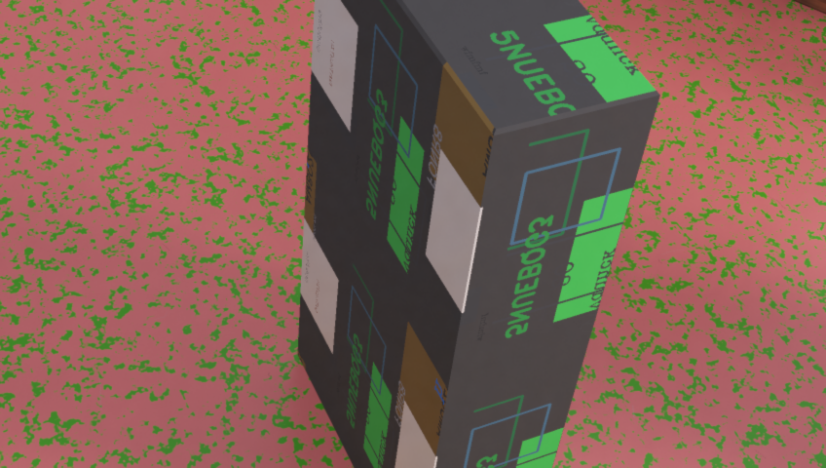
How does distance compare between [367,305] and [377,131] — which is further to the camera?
[367,305]

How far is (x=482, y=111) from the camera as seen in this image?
26.6 cm

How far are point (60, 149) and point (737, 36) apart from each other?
0.294 m

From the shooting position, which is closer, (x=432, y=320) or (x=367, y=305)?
(x=432, y=320)

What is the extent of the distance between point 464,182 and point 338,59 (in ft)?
0.225

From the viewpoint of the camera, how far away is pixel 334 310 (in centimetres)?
38.9

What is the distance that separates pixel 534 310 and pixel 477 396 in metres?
0.030

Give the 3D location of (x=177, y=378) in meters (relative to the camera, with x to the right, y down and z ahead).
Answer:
(-0.076, 0.047, 0.430)

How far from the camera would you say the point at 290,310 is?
45.4 centimetres

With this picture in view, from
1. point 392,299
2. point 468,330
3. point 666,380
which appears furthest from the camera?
point 666,380

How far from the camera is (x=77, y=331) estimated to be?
0.439m

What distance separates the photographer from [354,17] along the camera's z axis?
1.038 ft

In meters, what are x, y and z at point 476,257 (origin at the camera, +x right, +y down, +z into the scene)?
(0.014, 0.005, 0.288)

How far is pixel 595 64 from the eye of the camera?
28.0 centimetres

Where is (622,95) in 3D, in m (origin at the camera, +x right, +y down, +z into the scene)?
(0.043, -0.028, 0.273)

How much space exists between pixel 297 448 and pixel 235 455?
1.9cm

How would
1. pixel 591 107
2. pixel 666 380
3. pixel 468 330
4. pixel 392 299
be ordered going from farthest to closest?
pixel 666 380, pixel 392 299, pixel 468 330, pixel 591 107

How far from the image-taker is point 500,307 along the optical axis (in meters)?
0.305

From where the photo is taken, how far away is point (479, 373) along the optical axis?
1.052ft

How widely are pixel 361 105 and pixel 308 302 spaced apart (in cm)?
10.3

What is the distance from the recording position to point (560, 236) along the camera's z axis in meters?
0.296

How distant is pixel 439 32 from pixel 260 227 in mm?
211

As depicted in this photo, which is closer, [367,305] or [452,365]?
[452,365]
